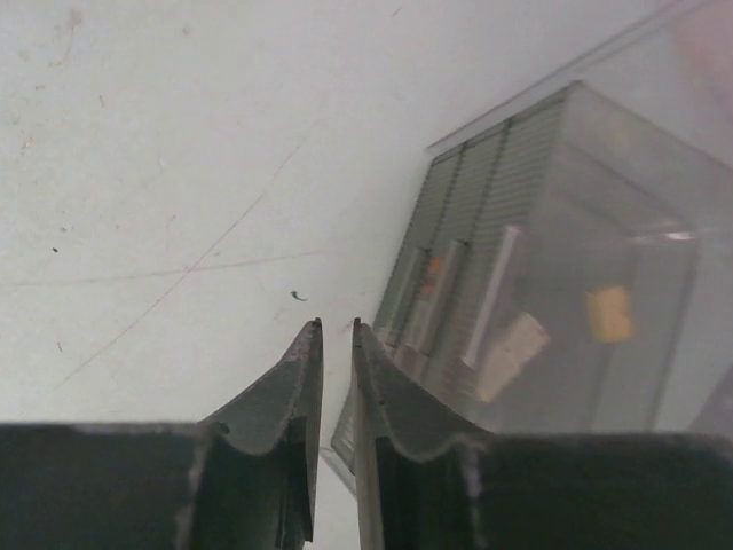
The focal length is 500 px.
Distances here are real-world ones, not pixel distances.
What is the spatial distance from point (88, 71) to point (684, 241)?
0.407 m

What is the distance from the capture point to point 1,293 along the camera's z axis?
0.977ft

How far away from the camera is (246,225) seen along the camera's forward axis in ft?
1.153

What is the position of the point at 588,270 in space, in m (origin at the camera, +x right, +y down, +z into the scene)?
(0.133, -0.002, 0.304)

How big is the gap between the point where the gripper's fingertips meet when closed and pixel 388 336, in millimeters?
199

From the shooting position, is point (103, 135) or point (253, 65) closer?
point (103, 135)

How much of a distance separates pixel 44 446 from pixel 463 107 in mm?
422

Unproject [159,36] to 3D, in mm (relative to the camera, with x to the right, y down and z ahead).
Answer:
(-144, -166, 333)

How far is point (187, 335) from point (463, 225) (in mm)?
199

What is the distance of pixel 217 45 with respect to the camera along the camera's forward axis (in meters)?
0.346

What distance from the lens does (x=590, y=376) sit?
30.4 centimetres

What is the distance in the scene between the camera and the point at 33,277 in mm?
304

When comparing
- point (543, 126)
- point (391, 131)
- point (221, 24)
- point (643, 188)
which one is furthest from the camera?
point (391, 131)

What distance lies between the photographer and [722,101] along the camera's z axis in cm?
51.4

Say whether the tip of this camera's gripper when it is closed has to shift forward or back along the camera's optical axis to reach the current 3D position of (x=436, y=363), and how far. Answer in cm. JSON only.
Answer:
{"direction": "forward", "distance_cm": 11.8}

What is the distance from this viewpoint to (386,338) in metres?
0.347

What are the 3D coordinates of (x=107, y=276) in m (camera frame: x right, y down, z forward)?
(-0.173, 0.001, 0.319)

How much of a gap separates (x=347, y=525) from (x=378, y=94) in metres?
0.332

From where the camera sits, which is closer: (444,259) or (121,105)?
(444,259)

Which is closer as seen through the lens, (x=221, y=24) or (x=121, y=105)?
(x=121, y=105)

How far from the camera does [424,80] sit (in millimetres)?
402

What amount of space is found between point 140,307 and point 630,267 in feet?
1.056

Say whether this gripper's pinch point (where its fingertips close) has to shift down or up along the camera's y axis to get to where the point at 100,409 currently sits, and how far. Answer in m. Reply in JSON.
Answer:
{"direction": "down", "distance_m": 0.072}

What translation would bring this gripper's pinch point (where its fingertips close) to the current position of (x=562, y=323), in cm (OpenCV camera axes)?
(12.4, 1.2, 14.7)

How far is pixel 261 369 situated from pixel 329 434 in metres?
0.072

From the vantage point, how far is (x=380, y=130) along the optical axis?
38.8 centimetres

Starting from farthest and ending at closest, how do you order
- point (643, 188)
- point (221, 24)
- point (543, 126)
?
1. point (221, 24)
2. point (643, 188)
3. point (543, 126)
